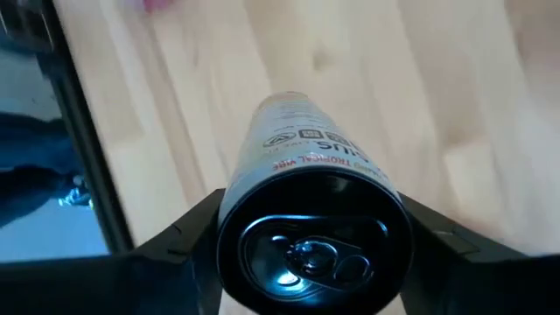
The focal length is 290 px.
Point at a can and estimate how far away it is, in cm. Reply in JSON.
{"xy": [313, 256], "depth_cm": 7.7}
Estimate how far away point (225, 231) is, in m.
0.07
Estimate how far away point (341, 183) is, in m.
0.07
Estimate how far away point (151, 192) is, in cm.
30.0
